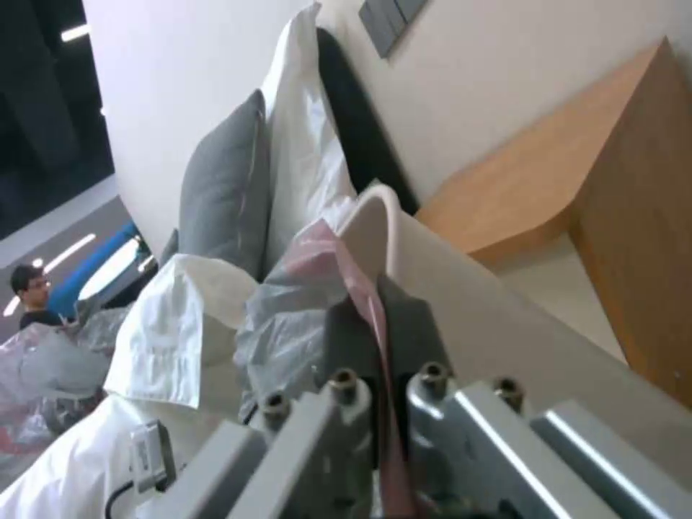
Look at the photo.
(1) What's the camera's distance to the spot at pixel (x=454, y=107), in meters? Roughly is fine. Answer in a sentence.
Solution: Seen from the camera, the spot at pixel (x=454, y=107) lies at a depth of 0.69 meters.
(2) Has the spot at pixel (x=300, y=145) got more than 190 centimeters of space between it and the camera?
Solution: no
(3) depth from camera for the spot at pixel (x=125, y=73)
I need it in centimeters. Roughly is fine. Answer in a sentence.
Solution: The depth of the spot at pixel (x=125, y=73) is 184 centimeters.
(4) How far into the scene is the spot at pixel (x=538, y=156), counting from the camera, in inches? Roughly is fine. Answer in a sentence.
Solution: Along the camera's viewing axis, the spot at pixel (x=538, y=156) is 17 inches out.
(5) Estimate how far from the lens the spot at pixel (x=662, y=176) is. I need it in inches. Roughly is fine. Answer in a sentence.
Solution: The camera is separated from the spot at pixel (x=662, y=176) by 14 inches.
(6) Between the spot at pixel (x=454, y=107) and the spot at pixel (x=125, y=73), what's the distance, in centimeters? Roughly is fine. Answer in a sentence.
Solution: As the crow flies, the spot at pixel (x=454, y=107) to the spot at pixel (x=125, y=73) is 187 centimeters.
